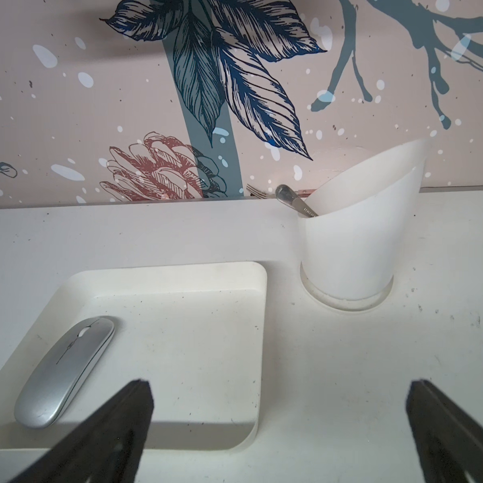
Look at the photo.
The width of the silver mouse at 56,379 is 5.2 centimeters.
The silver mouse at 56,379 appears at a camera distance of 27.9 centimeters.
